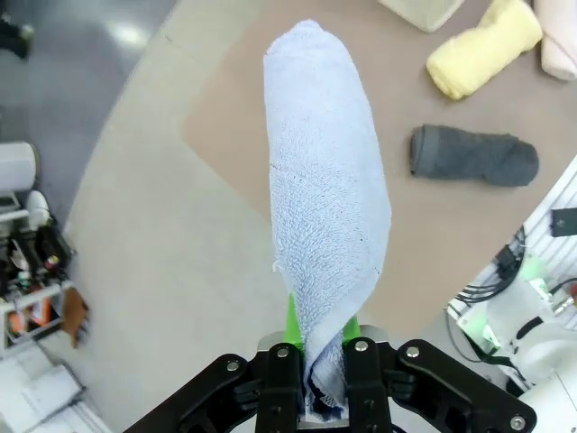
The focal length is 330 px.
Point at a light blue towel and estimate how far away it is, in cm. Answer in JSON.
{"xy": [329, 200], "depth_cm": 13.9}
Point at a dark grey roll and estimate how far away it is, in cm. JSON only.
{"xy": [449, 153], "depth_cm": 40.8}
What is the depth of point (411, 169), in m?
0.45
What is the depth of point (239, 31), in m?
1.39
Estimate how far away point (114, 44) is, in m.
1.66
